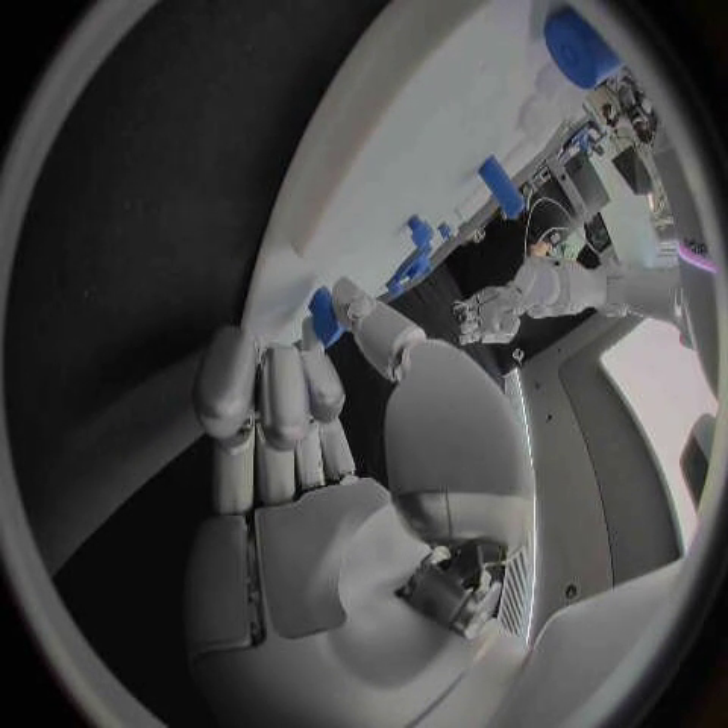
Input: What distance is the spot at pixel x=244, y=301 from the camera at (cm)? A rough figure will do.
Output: 9
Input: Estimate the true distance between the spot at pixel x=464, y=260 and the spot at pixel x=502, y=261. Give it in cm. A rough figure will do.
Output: 51
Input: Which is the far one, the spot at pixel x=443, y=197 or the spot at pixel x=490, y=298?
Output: spot at pixel x=490, y=298
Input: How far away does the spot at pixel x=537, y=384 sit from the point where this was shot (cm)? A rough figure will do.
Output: 201
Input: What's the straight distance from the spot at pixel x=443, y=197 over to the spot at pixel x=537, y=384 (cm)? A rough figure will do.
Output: 294
